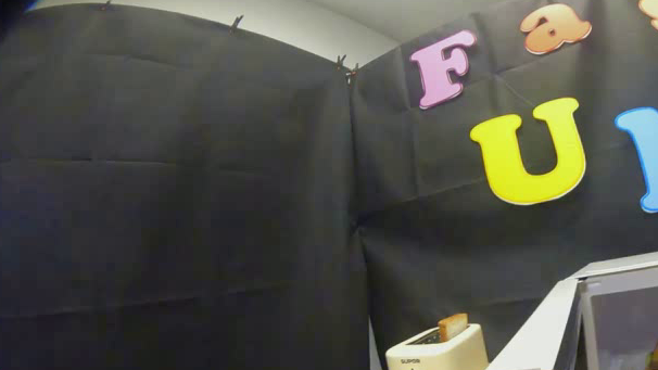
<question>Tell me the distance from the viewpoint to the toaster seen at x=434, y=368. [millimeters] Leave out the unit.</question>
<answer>438</answer>
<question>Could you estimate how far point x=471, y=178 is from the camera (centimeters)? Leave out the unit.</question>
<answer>96.0</answer>
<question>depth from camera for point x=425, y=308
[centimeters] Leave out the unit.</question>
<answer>95.6</answer>
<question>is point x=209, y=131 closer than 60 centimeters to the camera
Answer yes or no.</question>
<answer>No</answer>
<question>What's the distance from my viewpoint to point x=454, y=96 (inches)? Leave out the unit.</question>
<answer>43.0</answer>
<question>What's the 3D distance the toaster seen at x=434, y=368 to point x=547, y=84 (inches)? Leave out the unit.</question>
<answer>36.1</answer>
